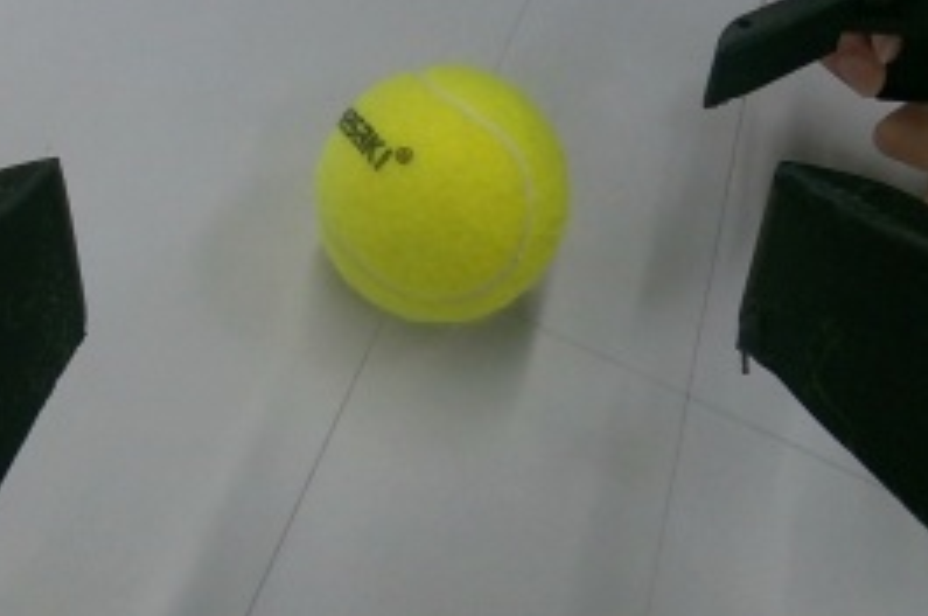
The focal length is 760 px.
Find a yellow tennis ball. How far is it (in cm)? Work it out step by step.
Pixel: (442, 187)
Endpoints: (316, 194), (569, 194)
Span in the image = 569 - 316 = 253 px
True span ≈ 6.2 cm
Depth = focal length * true span / span in the image = 760 * 6.2 / 253 = 18.6 cm
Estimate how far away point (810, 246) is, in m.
0.083
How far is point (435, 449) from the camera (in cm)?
20.3
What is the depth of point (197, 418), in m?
0.195
